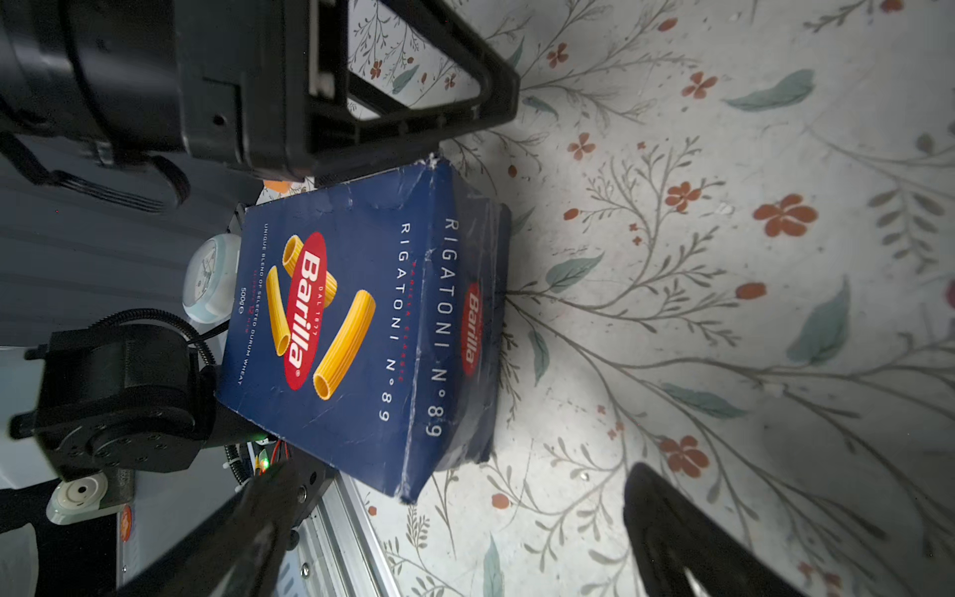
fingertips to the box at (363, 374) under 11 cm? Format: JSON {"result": true}
